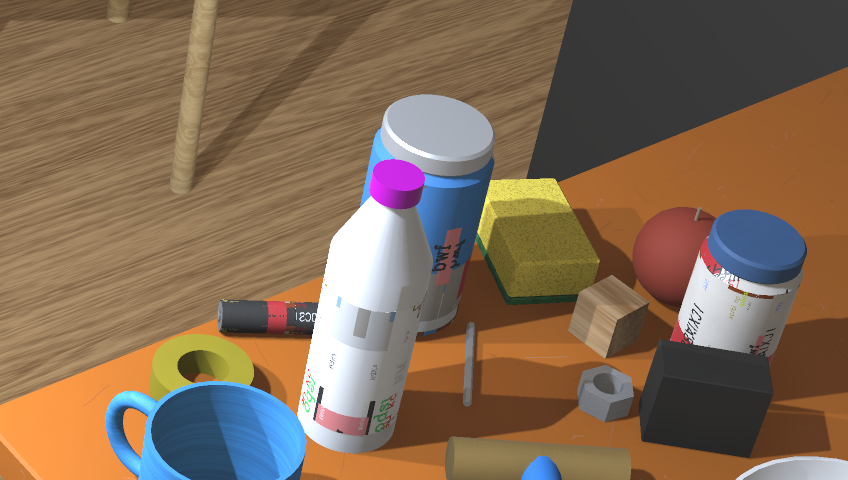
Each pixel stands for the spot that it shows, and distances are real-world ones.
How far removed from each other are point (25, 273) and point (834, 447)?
1.237 metres

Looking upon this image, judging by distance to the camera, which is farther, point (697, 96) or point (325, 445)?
point (697, 96)

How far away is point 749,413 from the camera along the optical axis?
51.74 inches

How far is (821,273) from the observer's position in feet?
4.966

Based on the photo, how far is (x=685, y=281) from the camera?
141.2 cm

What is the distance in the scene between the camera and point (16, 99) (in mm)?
2629

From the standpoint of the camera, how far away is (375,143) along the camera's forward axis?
1.314m

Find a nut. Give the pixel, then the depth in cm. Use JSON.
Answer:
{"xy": [605, 393], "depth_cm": 133.6}

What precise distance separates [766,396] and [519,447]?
0.534 feet

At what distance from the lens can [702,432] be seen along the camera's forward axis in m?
1.325

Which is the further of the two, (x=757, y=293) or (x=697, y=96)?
(x=697, y=96)

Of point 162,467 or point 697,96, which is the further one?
point 697,96

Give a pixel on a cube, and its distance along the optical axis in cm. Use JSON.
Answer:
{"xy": [608, 316], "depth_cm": 137.6}

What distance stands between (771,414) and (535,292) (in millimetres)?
176

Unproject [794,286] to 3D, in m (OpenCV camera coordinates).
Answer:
(0.235, 0.029, 1.328)

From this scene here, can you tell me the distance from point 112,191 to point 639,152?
41.96 inches

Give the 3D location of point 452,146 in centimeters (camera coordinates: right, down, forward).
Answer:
(1.8, -5.8, 129.3)

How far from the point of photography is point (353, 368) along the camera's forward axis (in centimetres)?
123.3

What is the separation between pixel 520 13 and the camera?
302.6 cm
